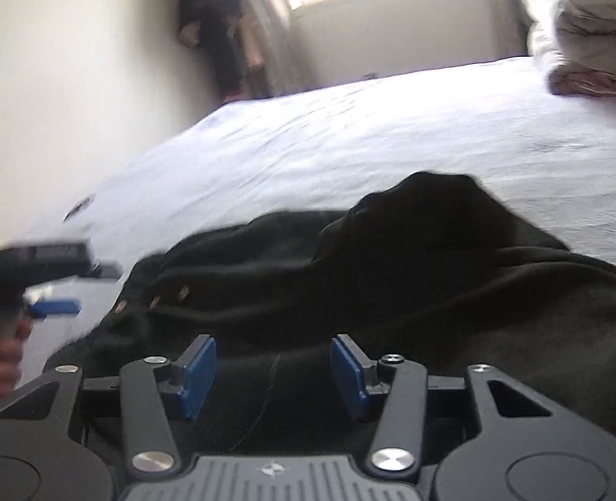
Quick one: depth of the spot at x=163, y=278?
I'd estimate 0.413 m.
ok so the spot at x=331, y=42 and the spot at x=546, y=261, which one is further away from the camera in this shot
the spot at x=331, y=42
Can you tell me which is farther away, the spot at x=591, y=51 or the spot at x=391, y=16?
The spot at x=391, y=16, by depth.
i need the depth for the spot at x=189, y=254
0.448 m, roughly.
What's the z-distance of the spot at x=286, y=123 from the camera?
Its depth is about 1.224 m.
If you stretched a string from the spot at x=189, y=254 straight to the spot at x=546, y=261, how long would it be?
roughly 0.361 m
